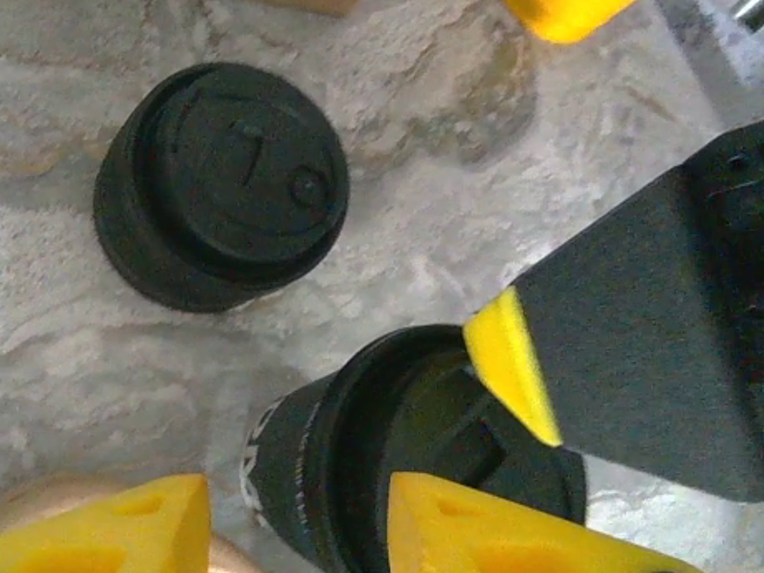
How much more forward travel do the fingers need to be level with the lid at (249, 166)? Round it. Spell it out.
Sixteen centimetres.
Which way should I jog the tool to line it up with the lid at (249, 166), left or right?
Left.
